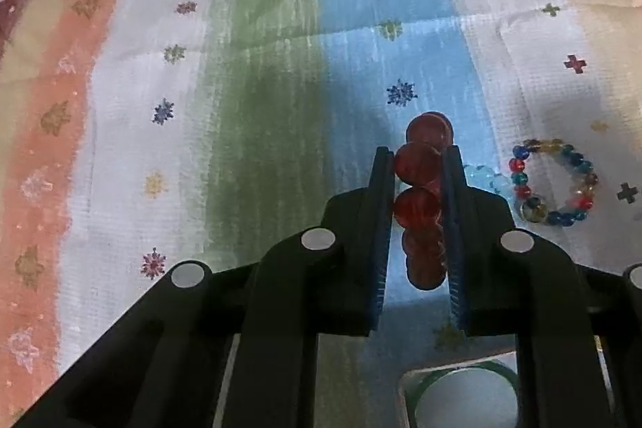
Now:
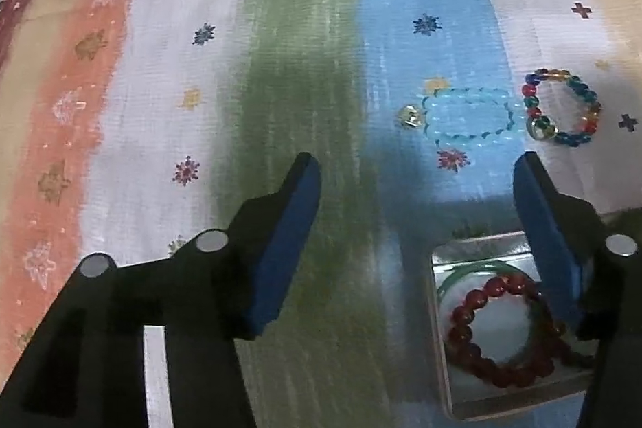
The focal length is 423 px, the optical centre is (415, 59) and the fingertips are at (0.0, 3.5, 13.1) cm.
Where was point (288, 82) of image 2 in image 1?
[251, 166]
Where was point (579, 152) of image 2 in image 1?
[574, 232]
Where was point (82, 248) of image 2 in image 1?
[61, 337]
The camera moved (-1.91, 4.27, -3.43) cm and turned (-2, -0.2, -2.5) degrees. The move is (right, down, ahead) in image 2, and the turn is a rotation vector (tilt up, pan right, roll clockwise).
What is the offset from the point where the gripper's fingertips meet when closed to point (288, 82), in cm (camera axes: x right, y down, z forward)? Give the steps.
Same point in image 1: (251, 166)
Lens distortion: too large to triangulate
Depth by eye ≈ 30.4 cm
Right of the camera ≈ -9.5 cm
Down from the camera ≈ 1.7 cm
Offset = (right, down, depth) − fingertips = (-9.5, 1.7, 30.4) − (0.0, 3.5, 13.1) = (-9.5, -1.8, 17.3) cm
Is that point where the fingertips would close? no
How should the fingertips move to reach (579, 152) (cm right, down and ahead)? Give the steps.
Same point in image 1: (574, 232)
Lens distortion: too large to triangulate
Depth by eye ≈ 28.9 cm
Right of the camera ≈ 12.0 cm
Down from the camera ≈ 6.9 cm
Offset = (right, down, depth) − fingertips = (12.0, 6.9, 28.9) − (0.0, 3.5, 13.1) = (12.0, 3.4, 15.8) cm
Is that point where the fingertips would close? no
